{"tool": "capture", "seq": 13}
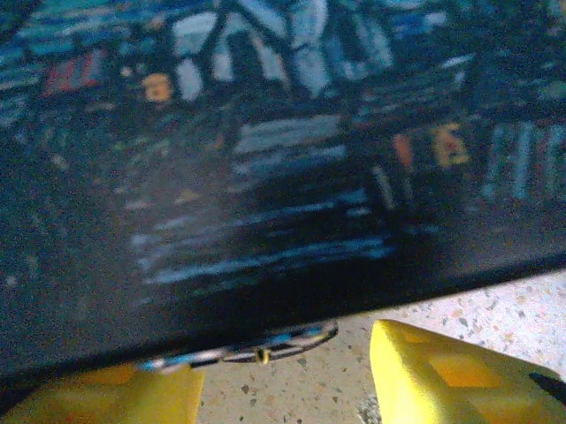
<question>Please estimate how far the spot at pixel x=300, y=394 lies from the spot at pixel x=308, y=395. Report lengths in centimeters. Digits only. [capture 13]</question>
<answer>0.3</answer>
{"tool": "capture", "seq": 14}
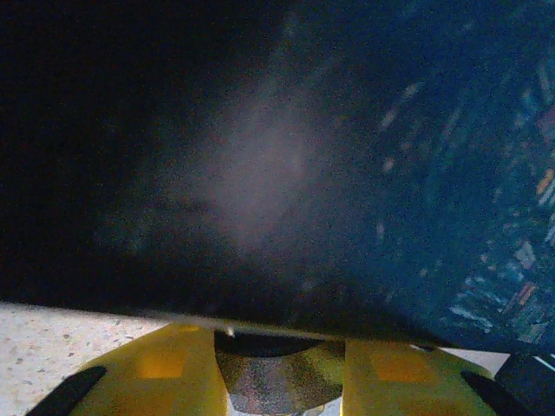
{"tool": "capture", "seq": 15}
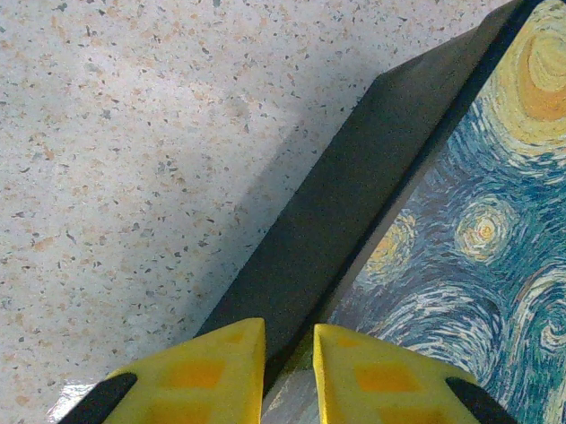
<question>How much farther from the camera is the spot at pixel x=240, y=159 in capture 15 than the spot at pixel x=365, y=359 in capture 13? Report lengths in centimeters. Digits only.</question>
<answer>5.5</answer>
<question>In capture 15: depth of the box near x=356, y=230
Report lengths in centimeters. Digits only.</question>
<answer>9.7</answer>
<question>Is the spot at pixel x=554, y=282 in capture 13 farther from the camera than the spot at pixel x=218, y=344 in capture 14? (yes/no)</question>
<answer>yes</answer>
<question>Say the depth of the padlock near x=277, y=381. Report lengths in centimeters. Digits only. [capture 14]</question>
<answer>7.7</answer>
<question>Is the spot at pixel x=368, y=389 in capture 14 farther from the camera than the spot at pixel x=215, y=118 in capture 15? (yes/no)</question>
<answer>no</answer>
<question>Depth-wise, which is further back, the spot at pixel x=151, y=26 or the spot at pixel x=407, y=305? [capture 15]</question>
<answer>spot at pixel x=151, y=26</answer>
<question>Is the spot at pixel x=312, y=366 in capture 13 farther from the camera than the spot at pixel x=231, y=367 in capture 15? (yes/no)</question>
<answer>yes</answer>
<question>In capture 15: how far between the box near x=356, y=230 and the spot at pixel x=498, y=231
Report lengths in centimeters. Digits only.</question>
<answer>4.2</answer>
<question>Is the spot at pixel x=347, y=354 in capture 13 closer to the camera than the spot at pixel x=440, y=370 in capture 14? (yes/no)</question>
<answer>no</answer>
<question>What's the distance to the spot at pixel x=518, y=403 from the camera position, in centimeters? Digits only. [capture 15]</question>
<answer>11.5</answer>
